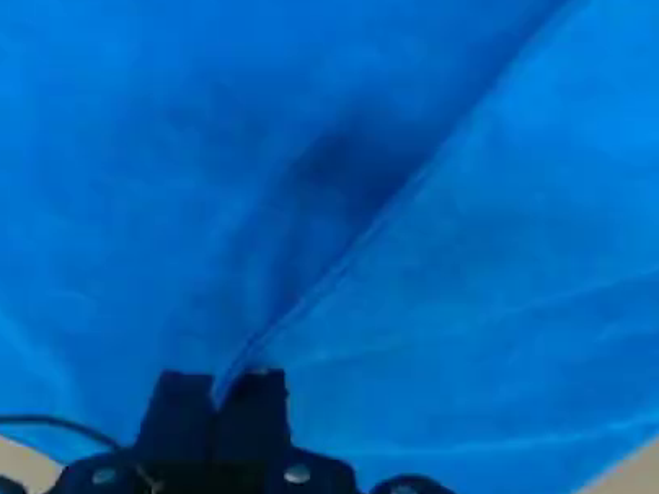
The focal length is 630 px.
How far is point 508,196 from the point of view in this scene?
0.277 metres

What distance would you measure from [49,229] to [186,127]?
0.092 meters

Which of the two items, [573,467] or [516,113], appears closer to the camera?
[516,113]

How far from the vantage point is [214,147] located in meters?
0.290

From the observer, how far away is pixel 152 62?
279 millimetres

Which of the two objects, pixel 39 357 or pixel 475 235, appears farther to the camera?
pixel 39 357

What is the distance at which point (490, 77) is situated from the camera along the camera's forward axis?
0.274 m

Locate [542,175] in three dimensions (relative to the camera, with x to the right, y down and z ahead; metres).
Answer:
(0.089, -0.031, 0.276)

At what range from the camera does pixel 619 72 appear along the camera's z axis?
0.266 m

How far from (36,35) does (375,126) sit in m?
0.165

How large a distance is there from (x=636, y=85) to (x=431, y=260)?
110 millimetres

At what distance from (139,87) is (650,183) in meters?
0.228

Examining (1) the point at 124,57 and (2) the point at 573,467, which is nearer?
(1) the point at 124,57

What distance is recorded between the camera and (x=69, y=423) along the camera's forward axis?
1.117 ft

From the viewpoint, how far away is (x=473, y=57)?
0.891ft

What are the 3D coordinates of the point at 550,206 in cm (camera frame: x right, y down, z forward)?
(9.3, -1.8, 27.9)

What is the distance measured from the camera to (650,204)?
0.923 feet

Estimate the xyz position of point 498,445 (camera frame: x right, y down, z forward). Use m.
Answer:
(0.078, 0.093, 0.312)

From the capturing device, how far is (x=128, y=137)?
29.2 cm

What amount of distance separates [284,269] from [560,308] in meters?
0.126

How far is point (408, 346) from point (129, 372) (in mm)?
150
